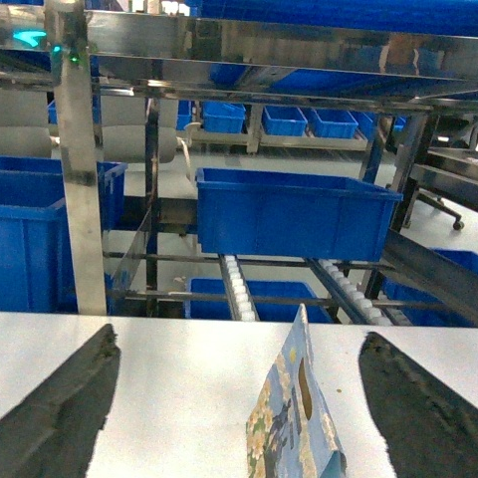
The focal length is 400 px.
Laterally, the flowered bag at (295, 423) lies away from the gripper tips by 5.5 centimeters to the right.
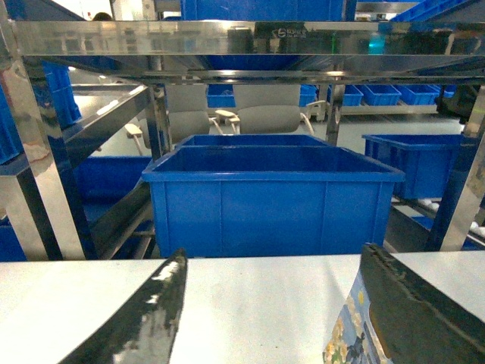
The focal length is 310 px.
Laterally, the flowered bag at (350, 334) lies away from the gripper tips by 8.8 centimeters to the right.
